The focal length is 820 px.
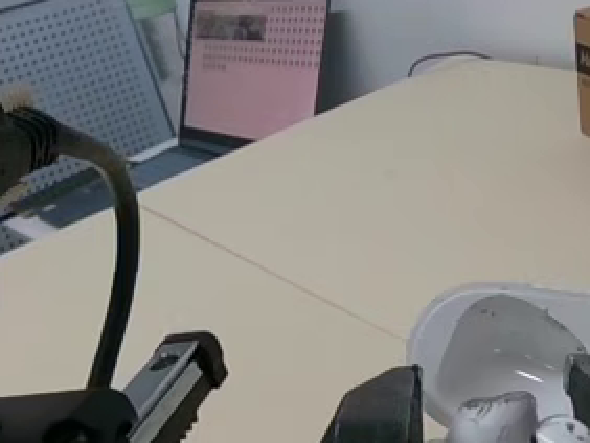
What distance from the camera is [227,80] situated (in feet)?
3.693

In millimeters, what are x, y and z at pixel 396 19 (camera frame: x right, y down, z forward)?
(114, -223, 935)

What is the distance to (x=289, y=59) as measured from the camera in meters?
1.037

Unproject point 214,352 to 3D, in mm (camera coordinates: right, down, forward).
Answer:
(-16, 26, 167)

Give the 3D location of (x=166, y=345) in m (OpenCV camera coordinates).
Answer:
(-0.025, 0.024, 0.164)

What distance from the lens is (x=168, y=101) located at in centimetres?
137.1

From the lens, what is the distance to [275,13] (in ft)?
3.465

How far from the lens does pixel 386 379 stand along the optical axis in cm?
8.5

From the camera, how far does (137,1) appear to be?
3.938 feet

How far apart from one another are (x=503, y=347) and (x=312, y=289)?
1.352 ft

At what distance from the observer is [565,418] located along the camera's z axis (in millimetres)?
82

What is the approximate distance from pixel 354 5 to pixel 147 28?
421mm

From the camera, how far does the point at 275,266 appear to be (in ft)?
1.819

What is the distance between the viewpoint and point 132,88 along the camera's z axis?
53.27 inches
